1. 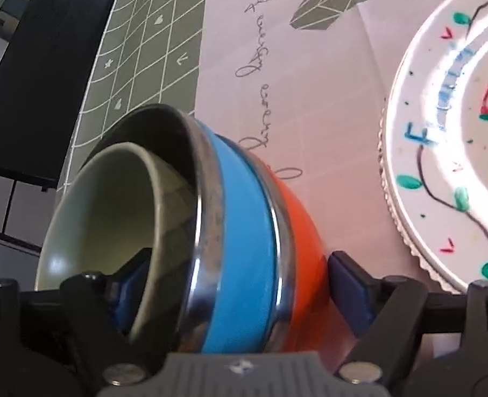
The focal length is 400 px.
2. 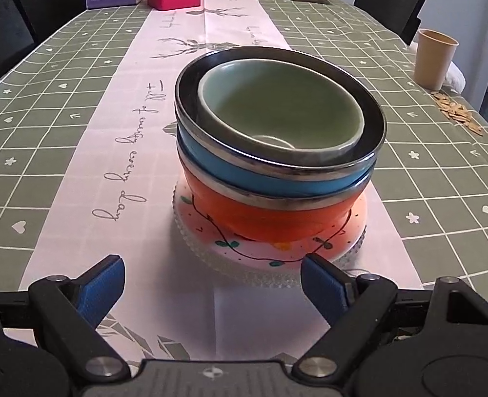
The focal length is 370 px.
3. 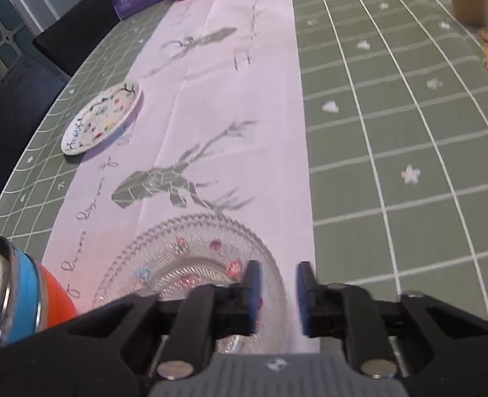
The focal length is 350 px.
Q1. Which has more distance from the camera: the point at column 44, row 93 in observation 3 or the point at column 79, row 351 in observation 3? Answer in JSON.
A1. {"estimate": "point at column 44, row 93 in observation 3"}

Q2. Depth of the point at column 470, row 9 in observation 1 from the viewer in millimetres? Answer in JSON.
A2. {"estimate_mm": 141}

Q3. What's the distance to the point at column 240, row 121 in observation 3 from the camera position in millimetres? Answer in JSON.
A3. {"estimate_mm": 329}

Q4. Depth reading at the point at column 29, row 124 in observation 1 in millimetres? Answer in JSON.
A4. {"estimate_mm": 447}

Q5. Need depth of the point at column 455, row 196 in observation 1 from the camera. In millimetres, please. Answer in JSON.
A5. {"estimate_mm": 130}

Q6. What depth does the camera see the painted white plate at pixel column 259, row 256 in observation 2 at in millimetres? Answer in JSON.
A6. {"estimate_mm": 223}

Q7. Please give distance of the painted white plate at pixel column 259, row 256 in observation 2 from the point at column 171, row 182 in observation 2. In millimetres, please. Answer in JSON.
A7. {"estimate_mm": 135}

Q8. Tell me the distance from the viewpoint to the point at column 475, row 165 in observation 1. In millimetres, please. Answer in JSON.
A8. {"estimate_mm": 130}

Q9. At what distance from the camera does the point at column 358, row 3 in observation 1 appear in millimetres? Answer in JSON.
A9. {"estimate_mm": 201}

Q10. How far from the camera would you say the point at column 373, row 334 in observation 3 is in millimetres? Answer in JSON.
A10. {"estimate_mm": 67}

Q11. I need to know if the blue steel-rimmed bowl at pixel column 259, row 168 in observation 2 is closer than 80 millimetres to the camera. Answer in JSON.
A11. {"estimate": false}

